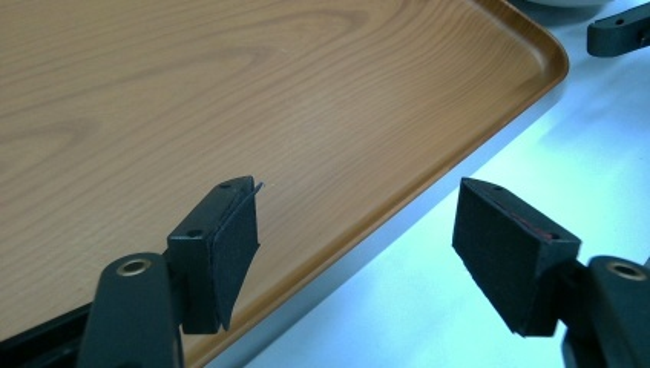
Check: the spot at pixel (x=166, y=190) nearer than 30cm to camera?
Yes
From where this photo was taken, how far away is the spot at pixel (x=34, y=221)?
Approximately 13.5cm
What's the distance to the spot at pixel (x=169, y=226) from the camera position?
Approximately 14.2cm
